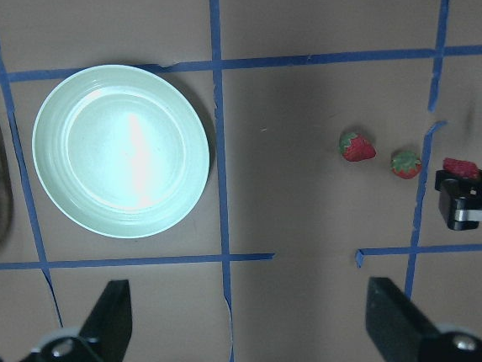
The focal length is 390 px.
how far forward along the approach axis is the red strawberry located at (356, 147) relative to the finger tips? 283 millimetres
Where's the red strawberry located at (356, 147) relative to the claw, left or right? right
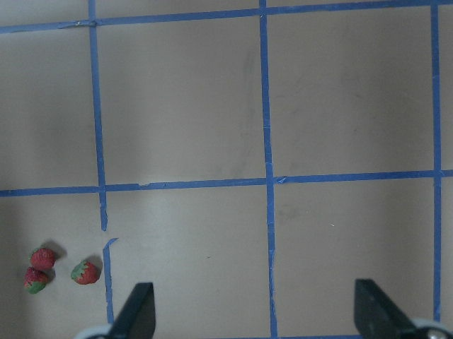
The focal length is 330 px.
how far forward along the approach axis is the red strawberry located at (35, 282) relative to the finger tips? 289 millimetres
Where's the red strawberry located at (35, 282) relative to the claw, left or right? left
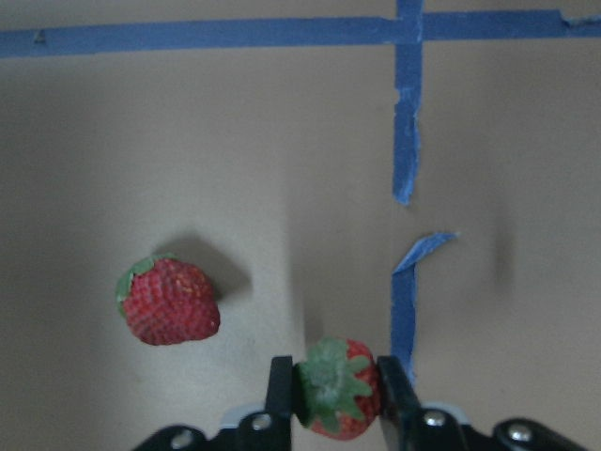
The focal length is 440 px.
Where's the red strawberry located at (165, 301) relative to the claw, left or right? left
